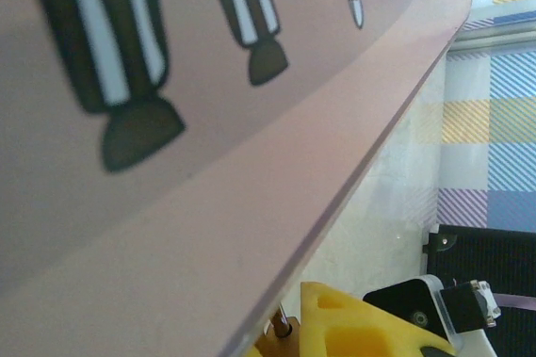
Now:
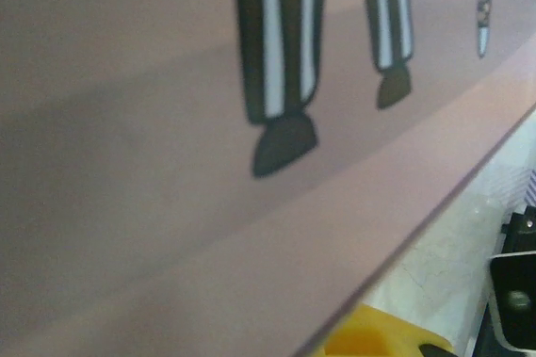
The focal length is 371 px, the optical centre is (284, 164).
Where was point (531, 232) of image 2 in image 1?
[447, 248]
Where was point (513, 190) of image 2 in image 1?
[426, 210]
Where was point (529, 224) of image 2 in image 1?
[444, 241]
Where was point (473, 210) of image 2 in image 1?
[395, 239]
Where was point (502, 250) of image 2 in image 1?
[426, 269]
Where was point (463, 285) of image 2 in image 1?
hidden
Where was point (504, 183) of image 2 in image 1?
[417, 207]
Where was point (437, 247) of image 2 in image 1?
[368, 283]
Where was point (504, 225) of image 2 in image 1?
[424, 246]
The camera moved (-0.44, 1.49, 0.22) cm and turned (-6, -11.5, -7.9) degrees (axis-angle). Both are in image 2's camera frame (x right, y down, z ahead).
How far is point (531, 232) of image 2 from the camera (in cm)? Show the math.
In image 1: (447, 248)
Lens distortion: small
With the camera's turn undone = (447, 248) rotated by (6, 11.5, 7.9) degrees = (528, 244)
Parallax in y = 244 − 232 = 12 px
Pixels from centre = 244 − 164 = 80 px
Depth = (focal length × move down − pixels from centre × move ahead) ÷ parallax = (371 × 1.49 − 80 × 0.22) ÷ 12 = (552.79 − 17.6) ÷ 12 = 535.19 ÷ 12 = 44.6 cm
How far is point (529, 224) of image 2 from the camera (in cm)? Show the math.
In image 1: (444, 241)
Lens distortion: small
With the camera's turn undone = (444, 241) rotated by (6, 11.5, 7.9) degrees = (526, 236)
Parallax in y = 236 − 224 = 12 px
Pixels from centre = 236 − 164 = 72 px
Depth = (focal length × move down − pixels from centre × move ahead) ÷ parallax = (371 × 1.49 − 72 × 0.22) ÷ 12 = (552.79 − 15.84) ÷ 12 = 536.95 ÷ 12 = 44.7 cm
